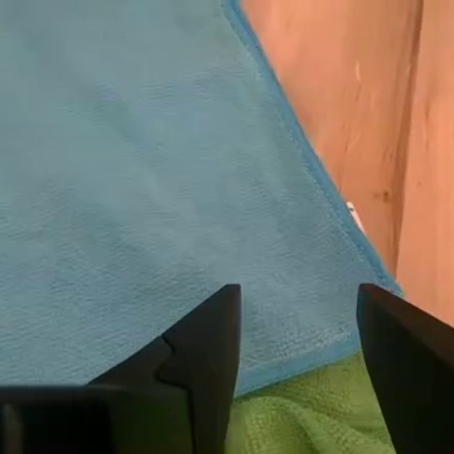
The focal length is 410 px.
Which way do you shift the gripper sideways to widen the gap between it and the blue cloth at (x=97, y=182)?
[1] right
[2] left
1
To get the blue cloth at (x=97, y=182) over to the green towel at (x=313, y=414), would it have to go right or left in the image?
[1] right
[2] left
1
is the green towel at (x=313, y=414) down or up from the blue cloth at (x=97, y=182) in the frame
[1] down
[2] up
1
